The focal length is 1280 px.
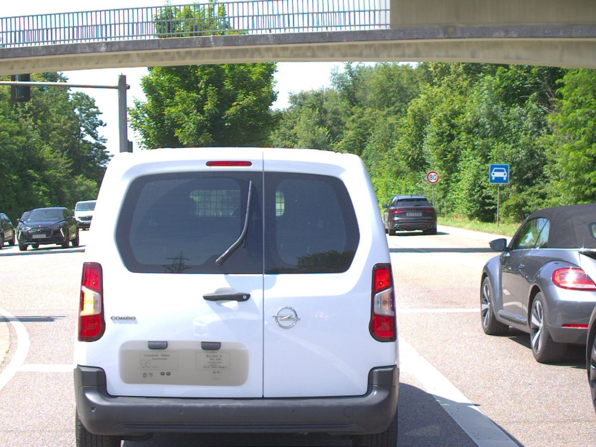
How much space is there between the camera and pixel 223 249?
8.11m

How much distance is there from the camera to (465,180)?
2817 inches

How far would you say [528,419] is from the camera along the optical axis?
29.7 feet

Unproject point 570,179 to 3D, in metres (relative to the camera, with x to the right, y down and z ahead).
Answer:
(11.35, -1.82, 53.32)

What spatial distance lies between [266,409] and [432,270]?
71.0ft

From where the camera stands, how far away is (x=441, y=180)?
75.0m

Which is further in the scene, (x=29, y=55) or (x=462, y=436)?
(x=29, y=55)

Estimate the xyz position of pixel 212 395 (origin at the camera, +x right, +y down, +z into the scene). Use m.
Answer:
(-0.44, 0.89, 6.62)

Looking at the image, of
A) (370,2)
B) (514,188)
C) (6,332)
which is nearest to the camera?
(6,332)

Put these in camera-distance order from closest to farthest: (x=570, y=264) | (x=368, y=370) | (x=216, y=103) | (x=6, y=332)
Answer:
(x=368, y=370) < (x=570, y=264) < (x=6, y=332) < (x=216, y=103)

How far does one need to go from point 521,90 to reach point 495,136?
443cm

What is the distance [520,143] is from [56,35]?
25741 millimetres

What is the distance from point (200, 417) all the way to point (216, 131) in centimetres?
4272

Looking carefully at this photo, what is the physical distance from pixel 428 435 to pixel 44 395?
3200 mm

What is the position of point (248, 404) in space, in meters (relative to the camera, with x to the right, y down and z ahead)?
(-0.26, 0.93, 6.59)

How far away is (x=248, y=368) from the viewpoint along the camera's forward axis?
6.58 metres

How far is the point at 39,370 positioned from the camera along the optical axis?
1134cm

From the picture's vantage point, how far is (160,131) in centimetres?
4982

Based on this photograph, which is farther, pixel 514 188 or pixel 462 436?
pixel 514 188

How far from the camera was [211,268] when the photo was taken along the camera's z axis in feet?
21.7

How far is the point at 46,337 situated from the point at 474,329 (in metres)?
5.02

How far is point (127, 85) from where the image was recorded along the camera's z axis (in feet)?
137

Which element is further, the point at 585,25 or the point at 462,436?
the point at 585,25
